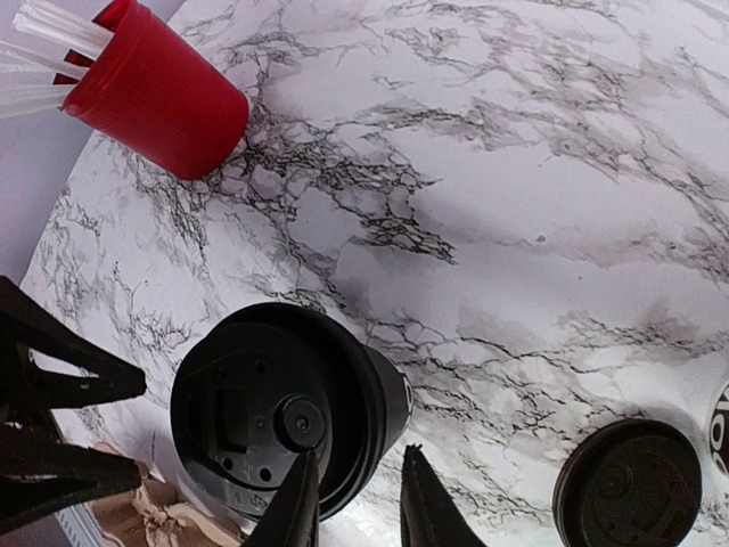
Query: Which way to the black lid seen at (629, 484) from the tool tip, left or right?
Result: Right.
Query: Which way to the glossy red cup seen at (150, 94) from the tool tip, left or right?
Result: Left.
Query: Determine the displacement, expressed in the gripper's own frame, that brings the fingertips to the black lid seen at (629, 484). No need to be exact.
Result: Right: 14 centimetres, down: 7 centimetres and forward: 2 centimetres.
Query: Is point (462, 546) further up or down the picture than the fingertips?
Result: Down.
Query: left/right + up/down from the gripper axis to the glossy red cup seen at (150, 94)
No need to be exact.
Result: Left: 15 centimetres and up: 10 centimetres.
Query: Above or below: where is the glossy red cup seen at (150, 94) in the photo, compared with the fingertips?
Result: Above.
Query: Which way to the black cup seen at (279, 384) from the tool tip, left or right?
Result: Left.
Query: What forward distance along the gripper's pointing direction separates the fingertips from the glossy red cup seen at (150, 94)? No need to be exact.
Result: 22 centimetres.
